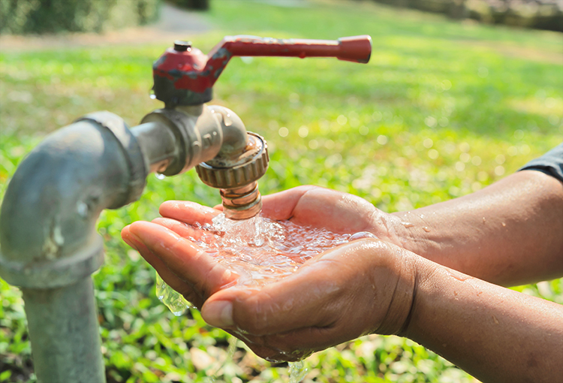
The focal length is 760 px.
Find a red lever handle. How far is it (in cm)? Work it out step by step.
Location: (205, 70)
Endpoints: (154, 79), (370, 38)
Size in pixels = √((370 − 154)² + (79 − 38)²) = 220 px
Physical size ≈ 9.5 cm
Distance = focal length × physical size / size in pixels = 760 × 9.5 / 220 = 32.8 cm
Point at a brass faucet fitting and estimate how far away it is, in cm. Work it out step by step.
Location: (238, 178)
Endpoints: (227, 217), (251, 133)
Size in pixels = √((251 − 227)² + (217 − 133)²) = 87 px
Physical size ≈ 4.2 cm
Distance = focal length × physical size / size in pixels = 760 × 4.2 / 87 = 36.7 cm
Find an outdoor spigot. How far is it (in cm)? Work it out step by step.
Location: (208, 132)
Endpoints: (176, 173), (284, 40)
Size in pixels = √((284 − 176)² + (173 − 40)²) = 171 px
Physical size ≈ 7.6 cm
Distance = focal length × physical size / size in pixels = 760 × 7.6 / 171 = 33.8 cm
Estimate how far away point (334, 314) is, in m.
0.358
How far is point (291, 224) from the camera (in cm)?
48.0
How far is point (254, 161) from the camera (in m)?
0.359
